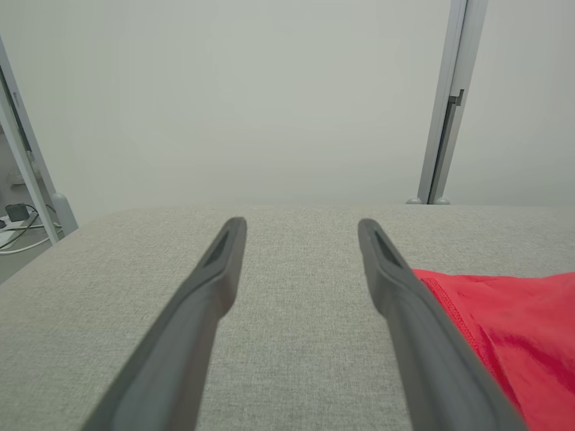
<question>how much deeper in the frame is point (437,120) than point (543,404)
(a) 13 inches (b) 20 inches (c) 44 inches (d) 30 inches</question>
<answer>(b)</answer>
<question>Along the viewing direction, how far away is point (275,258)?
(a) 13 inches (b) 6 inches</question>
<answer>(a)</answer>
<question>Which has more distance from the camera: point (394,404) or point (516,196)?
(a) point (516,196) (b) point (394,404)</question>
<answer>(a)</answer>
<question>what is distance between point (451,19) and point (516,196)
(a) 18 inches (b) 26 inches</question>
<answer>(a)</answer>
<question>distance camera point (451,19)
(a) 42 inches (b) 22 inches (c) 84 inches (d) 11 inches</question>
<answer>(b)</answer>
<question>Tell me the distance from the viewpoint to point (484,106).
(a) 44 inches (b) 24 inches</question>
<answer>(b)</answer>
<question>Estimate the distance that separates point (484,106) and point (394,404).
(a) 277 inches (b) 58 inches (c) 27 inches (d) 127 inches</question>
<answer>(c)</answer>
